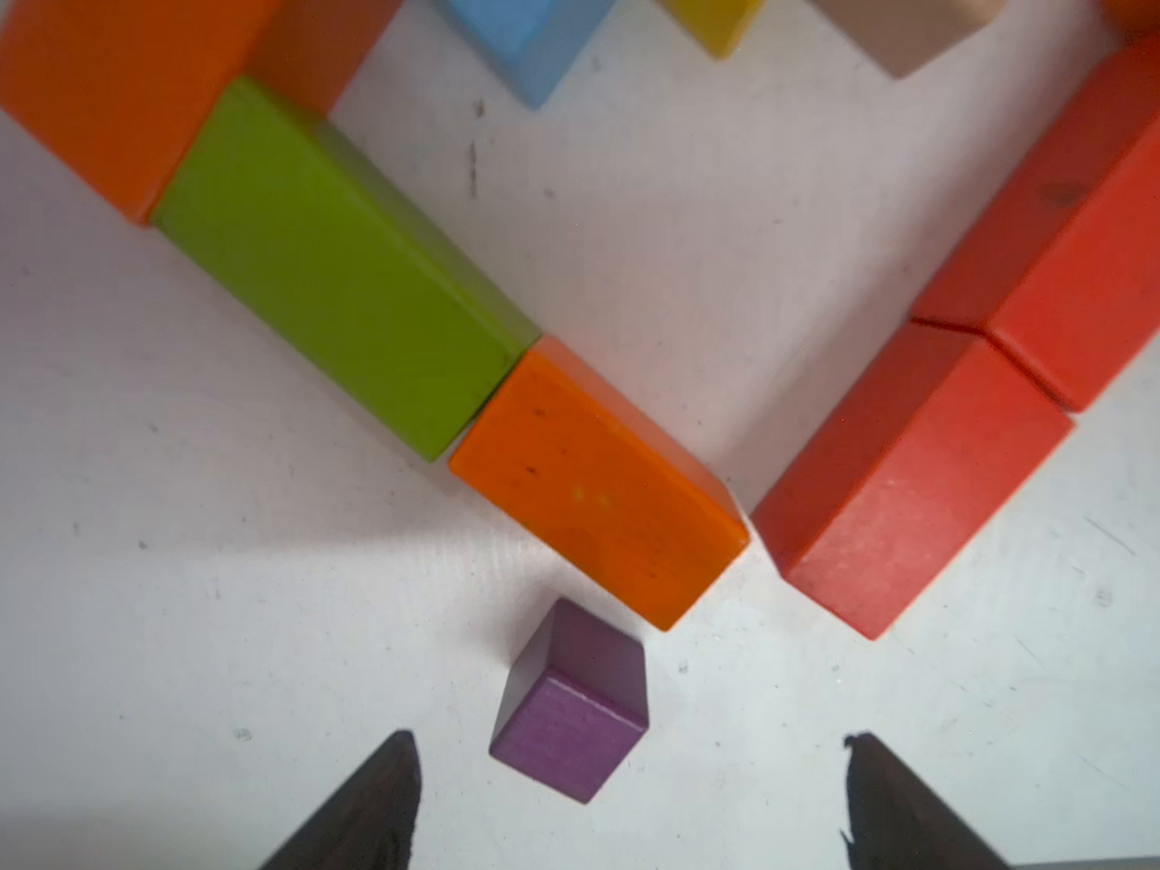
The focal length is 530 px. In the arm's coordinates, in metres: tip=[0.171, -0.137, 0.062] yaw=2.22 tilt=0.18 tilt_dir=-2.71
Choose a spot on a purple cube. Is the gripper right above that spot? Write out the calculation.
Purple cube: pixel (571, 718)
Spot straight below the gripper: (617, 591)
Gap right in the picture ≈ -0.011 m
Gap up in the picture ≈ -0.015 m
Picture right, in the arm's axes = (cos(yaw), sin(yaw)) = (cos(2.22), sin(2.22)) = (-0.605, 0.797)
Picture up, in the arm's axes = (-sin(yaw), cos(yaw)) = (-0.797, -0.605)
Move = gap right × picture right + gap up × picture up = -0.011 × (-0.605, 0.797) + (-0.015) × (-0.797, -0.605) = (0.019, 0.000) m
Target = tip + move = (0.171, -0.137) + (0.019, 0.000) = (0.190, -0.137) m
Length of the move = √(0.019² + 0.000²) = 0.019 m
Lined up (within 0.02 m)? 0.019 < 0.02, so yes
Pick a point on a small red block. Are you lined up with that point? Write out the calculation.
Small red block: pixel (944, 427)
Spot straight below the gripper: (617, 591)
Gap right in the picture ≈ 0.066 m
Gap up in the picture ≈ 0.050 m
Picture right, in the arm's axes = (cos(yaw), sin(yaw)) = (cos(2.22), sin(2.22)) = (-0.605, 0.797)
Picture up, in the arm's axes = (-sin(yaw), cos(yaw)) = (-0.797, -0.605)
Move = gap right × picture right + gap up × picture up = 0.066 × (-0.605, 0.797) + 0.050 × (-0.797, -0.605) = (-0.080, 0.022) m
Target = tip + move = (0.171, -0.137) + (-0.080, 0.022) = (0.091, -0.115) m
Length of the move = √((-0.080)² + 0.022²) = 0.083 m
Lined up (within 0.02 m)? 0.083 ≥ 0.02, so no
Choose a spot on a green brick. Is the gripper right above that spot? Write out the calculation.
Green brick: pixel (278, 207)
Spot straight below the gripper: (617, 591)
Gap right in the picture ≈ -0.058 m
Gap up in the picture ≈ 0.089 m
Picture right, in the arm's axes = (cos(yaw), sin(yaw)) = (cos(2.22), sin(2.22)) = (-0.605, 0.797)
Picture up, in the arm's axes = (-sin(yaw), cos(yaw)) = (-0.797, -0.605)
Move = gap right × picture right + gap up × picture up = -0.058 × (-0.605, 0.797) + 0.089 × (-0.797, -0.605) = (-0.036, -0.100) m
Target = tip + move = (0.171, -0.137) + (-0.036, -0.100) = (0.135, -0.237) m
Length of the move = √((-0.036)² + (-0.100)²) = 0.106 m
Lined up (within 0.02 m)? 0.106 ≥ 0.02, so no
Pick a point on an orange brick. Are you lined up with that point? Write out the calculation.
Orange brick: pixel (561, 449)
Spot straight below the gripper: (617, 591)
Gap right in the picture ≈ -0.012 m
Gap up in the picture ≈ 0.048 m
Picture right, in the arm's axes = (cos(yaw), sin(yaw)) = (cos(2.22), sin(2.22)) = (-0.605, 0.797)
Picture up, in the arm's axes = (-sin(yaw), cos(yaw)) = (-0.797, -0.605)
Move = gap right × picture right + gap up × picture up = -0.012 × (-0.605, 0.797) + 0.048 × (-0.797, -0.605) = (-0.031, -0.039) m
Target = tip + move = (0.171, -0.137) + (-0.031, -0.039) = (0.140, -0.176) m
Length of the move = √((-0.031)² + (-0.039)²) = 0.050 m
Lined up (within 0.02 m)? 0.050 ≥ 0.02, so no
